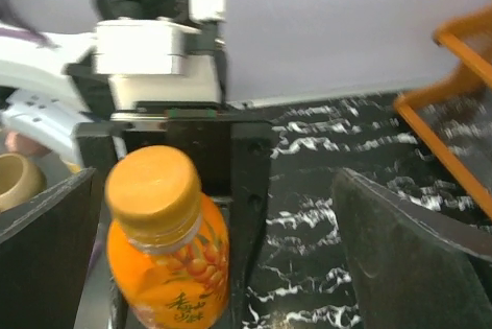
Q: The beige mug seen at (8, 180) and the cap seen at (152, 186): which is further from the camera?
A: The beige mug, I'd say.
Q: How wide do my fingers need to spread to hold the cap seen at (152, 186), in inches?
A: About 1.5 inches, judging by the image.
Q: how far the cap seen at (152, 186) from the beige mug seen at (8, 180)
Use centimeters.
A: My estimate is 58.4 centimeters.
